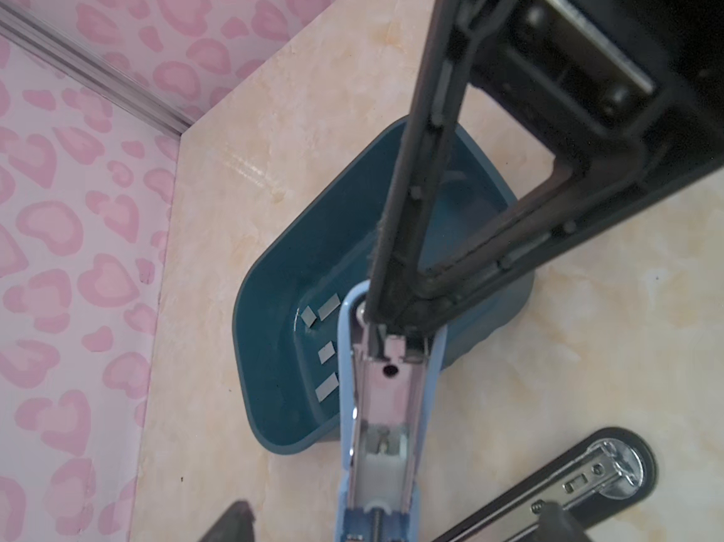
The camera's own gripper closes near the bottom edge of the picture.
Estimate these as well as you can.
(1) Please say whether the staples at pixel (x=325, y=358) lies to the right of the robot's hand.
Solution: No.
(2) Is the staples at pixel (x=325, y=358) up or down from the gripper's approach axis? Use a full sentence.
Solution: In gripper coordinates, pointing straight at the staples at pixel (x=325, y=358) requires the gripper to move down.
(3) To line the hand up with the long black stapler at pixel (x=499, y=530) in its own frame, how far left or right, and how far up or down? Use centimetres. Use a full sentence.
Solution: To line the gripper up with the long black stapler at pixel (x=499, y=530) in its own frame, it should move 6.2 centimetres to the right and 13.2 centimetres down.
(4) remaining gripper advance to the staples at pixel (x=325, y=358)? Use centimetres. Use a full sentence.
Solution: In the gripper's forward direction, the gap from the tips to the staples at pixel (x=325, y=358) measures 24.4 centimetres.
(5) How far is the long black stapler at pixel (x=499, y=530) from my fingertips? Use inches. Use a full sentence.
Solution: The straight-line distance between the gripper tips and the long black stapler at pixel (x=499, y=530) is 6.8 inches.
